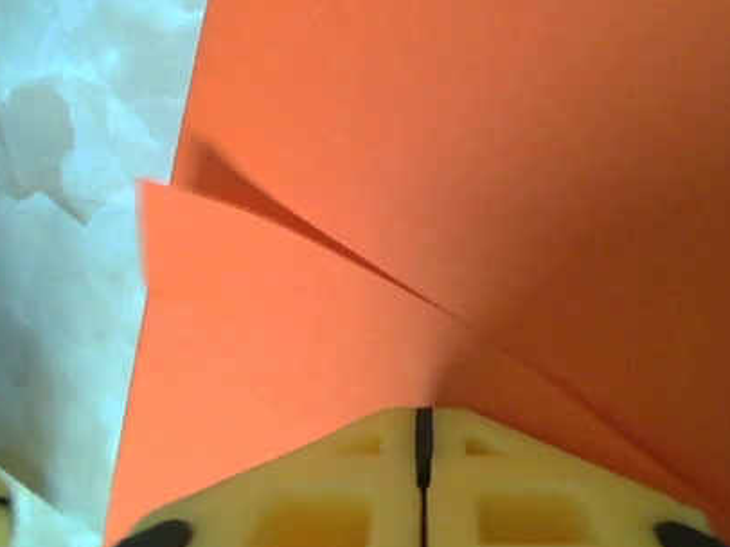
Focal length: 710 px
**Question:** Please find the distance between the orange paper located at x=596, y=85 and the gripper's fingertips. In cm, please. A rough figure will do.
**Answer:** 5 centimeters

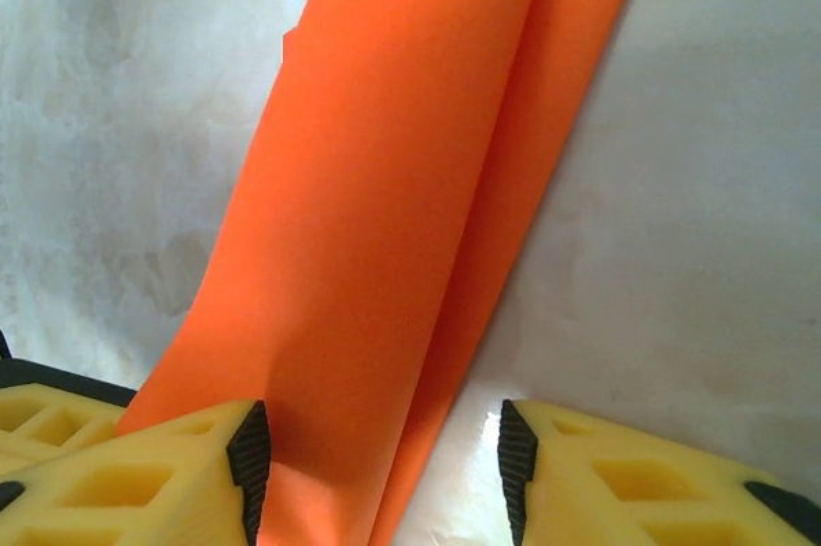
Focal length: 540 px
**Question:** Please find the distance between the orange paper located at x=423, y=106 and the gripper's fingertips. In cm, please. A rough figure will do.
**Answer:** 5 centimeters

